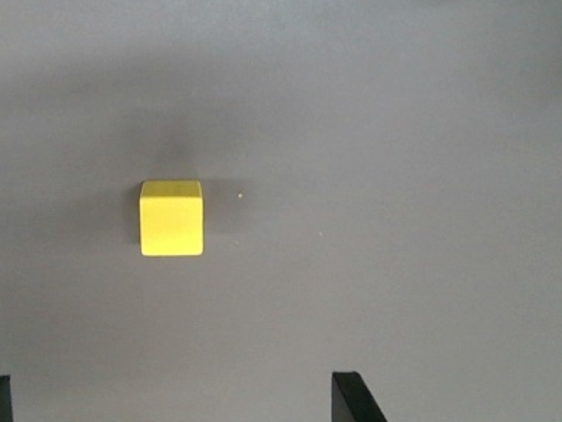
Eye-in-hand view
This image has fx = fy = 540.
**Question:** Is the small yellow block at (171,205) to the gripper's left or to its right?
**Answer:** left

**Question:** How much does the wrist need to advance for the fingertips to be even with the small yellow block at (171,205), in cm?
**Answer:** approximately 26.2 centimetres

